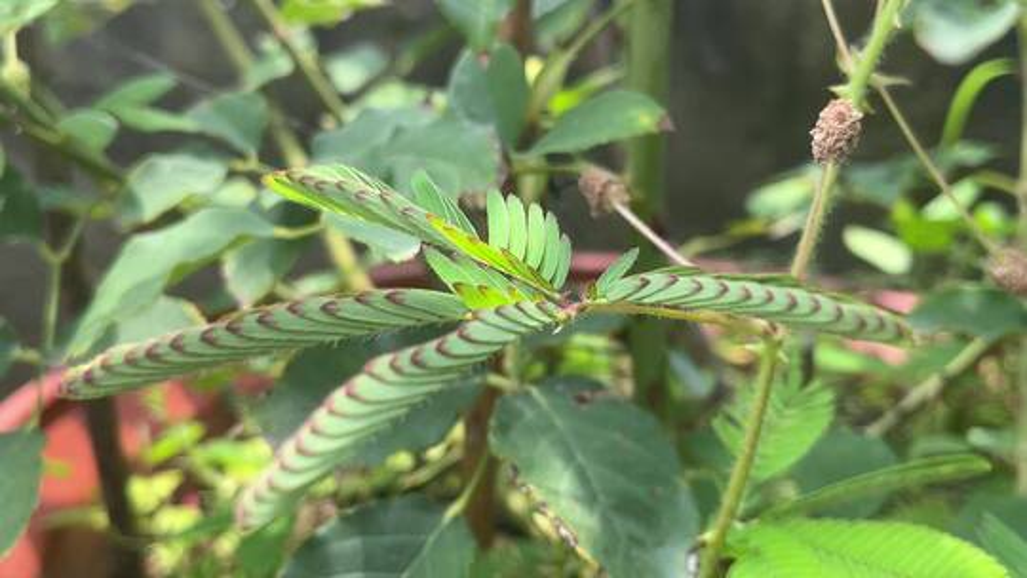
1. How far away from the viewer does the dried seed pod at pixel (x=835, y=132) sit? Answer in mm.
229 mm
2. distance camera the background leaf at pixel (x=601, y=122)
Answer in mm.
294 mm
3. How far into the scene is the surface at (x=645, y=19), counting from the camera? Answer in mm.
324 mm
